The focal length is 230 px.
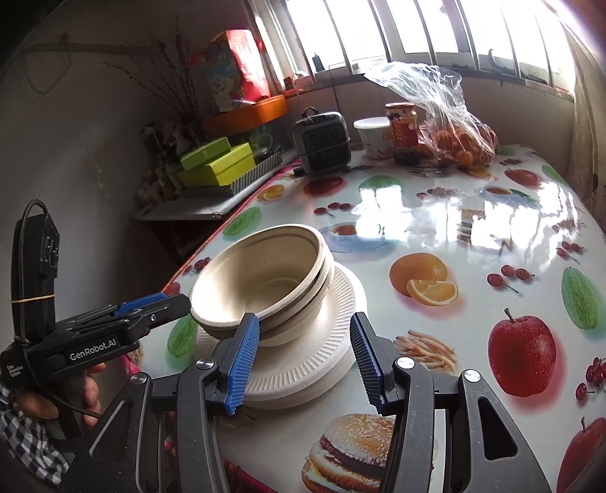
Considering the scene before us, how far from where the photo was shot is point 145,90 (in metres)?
0.750

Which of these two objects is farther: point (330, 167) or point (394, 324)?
point (330, 167)

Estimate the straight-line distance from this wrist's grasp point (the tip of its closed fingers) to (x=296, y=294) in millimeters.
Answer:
28

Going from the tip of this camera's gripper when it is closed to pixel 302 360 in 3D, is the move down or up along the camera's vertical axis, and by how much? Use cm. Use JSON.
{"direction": "down", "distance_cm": 4.4}

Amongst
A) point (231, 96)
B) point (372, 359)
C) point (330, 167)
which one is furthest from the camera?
point (231, 96)

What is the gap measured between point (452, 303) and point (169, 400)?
0.230m

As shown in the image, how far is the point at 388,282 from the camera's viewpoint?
0.771ft

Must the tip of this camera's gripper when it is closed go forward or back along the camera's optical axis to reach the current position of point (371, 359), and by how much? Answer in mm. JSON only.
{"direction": "back", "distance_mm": 48}

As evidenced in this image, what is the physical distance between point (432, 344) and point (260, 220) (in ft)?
1.151

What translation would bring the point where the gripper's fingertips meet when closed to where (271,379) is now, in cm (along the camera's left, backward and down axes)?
(2.5, -3.1, 5.6)

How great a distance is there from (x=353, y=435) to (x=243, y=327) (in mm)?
123

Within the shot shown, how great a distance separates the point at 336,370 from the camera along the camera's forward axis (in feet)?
0.530

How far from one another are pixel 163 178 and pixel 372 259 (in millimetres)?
945

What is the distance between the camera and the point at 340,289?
21.3 cm

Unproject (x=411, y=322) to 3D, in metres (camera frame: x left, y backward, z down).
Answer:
(-0.100, -0.192, 0.060)

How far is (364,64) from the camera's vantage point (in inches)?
21.60

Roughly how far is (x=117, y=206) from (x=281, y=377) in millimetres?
1131

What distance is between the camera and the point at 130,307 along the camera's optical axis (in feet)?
0.560

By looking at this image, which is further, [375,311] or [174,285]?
[174,285]

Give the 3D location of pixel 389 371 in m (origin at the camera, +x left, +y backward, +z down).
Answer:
(-0.031, -0.073, 0.041)

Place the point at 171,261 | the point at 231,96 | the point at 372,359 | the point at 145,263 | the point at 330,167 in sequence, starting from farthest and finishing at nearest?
the point at 171,261 > the point at 145,263 > the point at 231,96 > the point at 330,167 > the point at 372,359

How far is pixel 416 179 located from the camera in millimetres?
380

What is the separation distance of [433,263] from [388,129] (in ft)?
1.176

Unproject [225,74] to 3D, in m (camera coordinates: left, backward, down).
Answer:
(0.263, -0.581, -0.622)

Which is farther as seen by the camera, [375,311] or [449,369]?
[375,311]

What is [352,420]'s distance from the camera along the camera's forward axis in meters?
0.144

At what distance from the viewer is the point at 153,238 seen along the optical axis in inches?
40.25
